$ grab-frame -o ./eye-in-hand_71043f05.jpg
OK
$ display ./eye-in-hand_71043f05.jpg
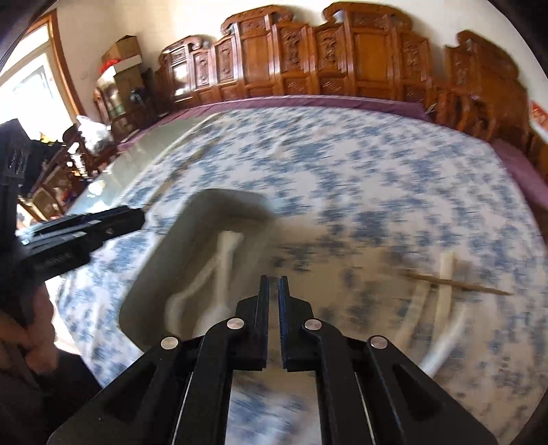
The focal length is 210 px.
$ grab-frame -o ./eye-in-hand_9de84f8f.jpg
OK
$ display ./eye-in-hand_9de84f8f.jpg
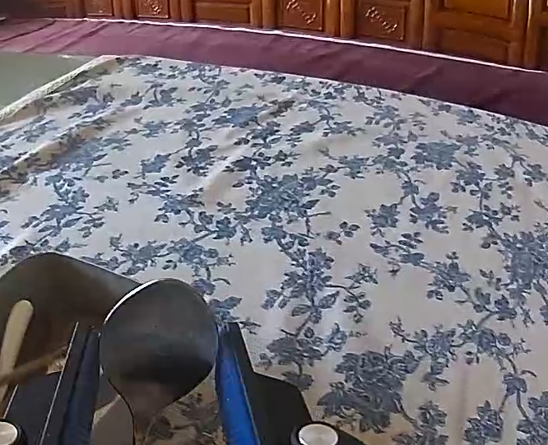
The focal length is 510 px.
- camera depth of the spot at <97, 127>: 57.9 cm
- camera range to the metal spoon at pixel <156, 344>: 11.8 cm
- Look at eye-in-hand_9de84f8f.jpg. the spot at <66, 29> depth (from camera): 143.4 cm
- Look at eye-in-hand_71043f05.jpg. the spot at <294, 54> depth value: 93.4 cm
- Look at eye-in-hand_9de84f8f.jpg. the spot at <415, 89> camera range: 96.2 cm
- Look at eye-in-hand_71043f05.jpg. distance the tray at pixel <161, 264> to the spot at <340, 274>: 20.9 cm
